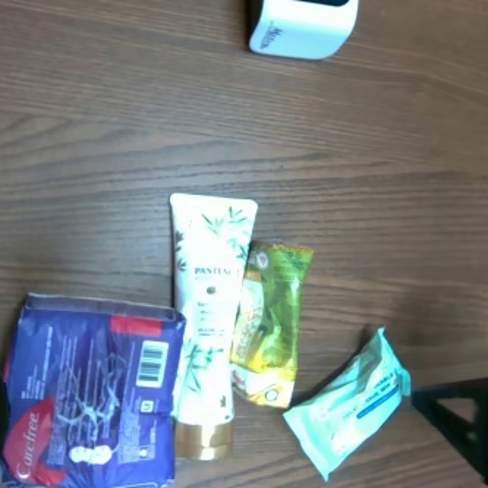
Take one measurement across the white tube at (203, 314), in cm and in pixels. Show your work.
Actual size ~ 21.1 cm
Edges: (190, 456), (214, 198)
Apparent size = sqrt((214 - 190)**2 + (456 - 198)**2) = 259 px
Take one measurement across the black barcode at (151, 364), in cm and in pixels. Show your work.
Actual size ~ 3.2 cm
Edges: (149, 386), (155, 342)
Apparent size = sqrt((155 - 149)**2 + (386 - 342)**2) = 44 px
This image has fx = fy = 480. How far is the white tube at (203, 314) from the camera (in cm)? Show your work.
Distance from the camera = focal length * actual size / apparent size = 480 * 21.1 / 259 = 39.1 cm
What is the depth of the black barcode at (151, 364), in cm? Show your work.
Distance from the camera = focal length * actual size / apparent size = 480 * 3.2 / 44 = 34.9 cm
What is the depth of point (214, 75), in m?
0.444
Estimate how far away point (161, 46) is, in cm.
43.0
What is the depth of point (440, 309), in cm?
50.0
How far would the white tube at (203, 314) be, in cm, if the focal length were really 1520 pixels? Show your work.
Distance from the camera = focal length * actual size / apparent size = 1520 * 21.1 / 259 = 123.8 cm
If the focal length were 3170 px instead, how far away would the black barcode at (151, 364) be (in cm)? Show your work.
Distance from the camera = focal length * actual size / apparent size = 3170 * 3.2 / 44 = 230.5 cm
